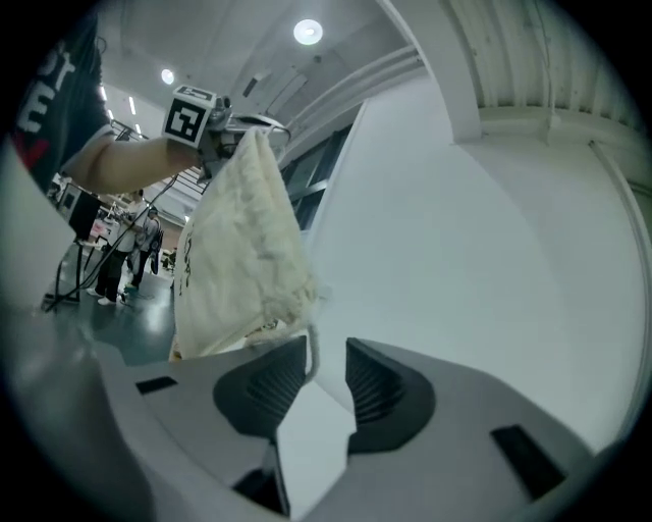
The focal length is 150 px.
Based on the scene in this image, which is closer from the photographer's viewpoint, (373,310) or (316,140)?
(373,310)

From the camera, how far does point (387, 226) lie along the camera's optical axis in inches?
34.41

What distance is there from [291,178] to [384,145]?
11.314 feet

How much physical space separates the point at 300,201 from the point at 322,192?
478 mm

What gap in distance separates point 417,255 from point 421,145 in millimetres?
921

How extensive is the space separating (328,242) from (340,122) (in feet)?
10.722

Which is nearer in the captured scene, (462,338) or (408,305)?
(462,338)

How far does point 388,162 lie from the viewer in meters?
1.056

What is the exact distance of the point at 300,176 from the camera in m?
3.574

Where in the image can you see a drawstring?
(315, 353)

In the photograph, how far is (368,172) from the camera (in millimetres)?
1172

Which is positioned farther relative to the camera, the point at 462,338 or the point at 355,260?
the point at 355,260

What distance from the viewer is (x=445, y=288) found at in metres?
0.565

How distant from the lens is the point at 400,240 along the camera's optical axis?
0.788 meters

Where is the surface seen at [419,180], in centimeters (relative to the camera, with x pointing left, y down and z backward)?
(-58.1, -51.5, -82.2)

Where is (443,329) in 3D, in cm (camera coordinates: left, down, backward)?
(-47.8, 28.1, -51.1)

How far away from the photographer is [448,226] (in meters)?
0.633

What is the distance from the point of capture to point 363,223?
1.008 m
